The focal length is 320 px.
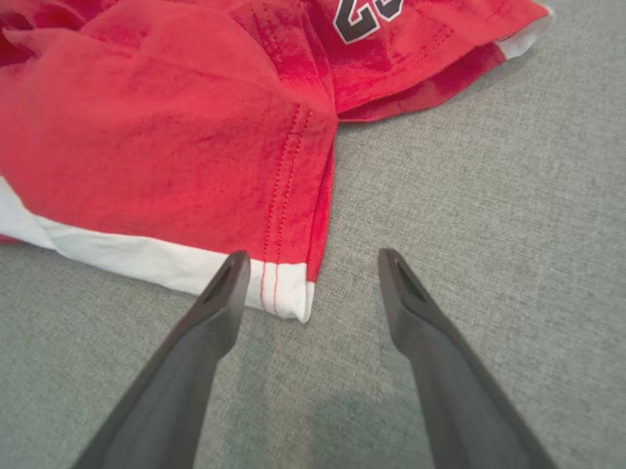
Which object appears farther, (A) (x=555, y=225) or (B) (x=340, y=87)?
(B) (x=340, y=87)

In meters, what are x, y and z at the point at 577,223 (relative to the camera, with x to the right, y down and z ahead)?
(0.104, -0.004, 0.127)

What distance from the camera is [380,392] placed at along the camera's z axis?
115mm

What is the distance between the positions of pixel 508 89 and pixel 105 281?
21.7cm

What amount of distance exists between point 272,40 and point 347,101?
0.04 meters

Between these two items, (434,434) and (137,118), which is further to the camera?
(137,118)

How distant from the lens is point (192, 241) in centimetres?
12.3

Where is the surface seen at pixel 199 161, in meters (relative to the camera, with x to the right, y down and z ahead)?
(-0.043, -0.028, 0.120)

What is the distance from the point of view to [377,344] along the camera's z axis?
12.1 centimetres

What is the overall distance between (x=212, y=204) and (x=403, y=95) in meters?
0.10

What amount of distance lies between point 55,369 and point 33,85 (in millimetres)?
124

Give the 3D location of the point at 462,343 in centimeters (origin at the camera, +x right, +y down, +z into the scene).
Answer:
(3.4, 2.5, 7.4)

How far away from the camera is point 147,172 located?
118 mm

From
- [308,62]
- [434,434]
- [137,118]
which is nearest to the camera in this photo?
[434,434]

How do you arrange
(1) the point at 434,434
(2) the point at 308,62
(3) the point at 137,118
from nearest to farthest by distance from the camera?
(1) the point at 434,434 → (3) the point at 137,118 → (2) the point at 308,62

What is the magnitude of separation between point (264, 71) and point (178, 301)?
4.04 inches

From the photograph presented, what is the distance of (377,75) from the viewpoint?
149 mm

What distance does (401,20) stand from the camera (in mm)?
145

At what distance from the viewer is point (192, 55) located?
11.9cm

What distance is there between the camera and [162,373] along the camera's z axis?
0.06 metres

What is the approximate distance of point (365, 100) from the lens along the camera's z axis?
0.14 meters

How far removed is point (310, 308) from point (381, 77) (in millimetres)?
108
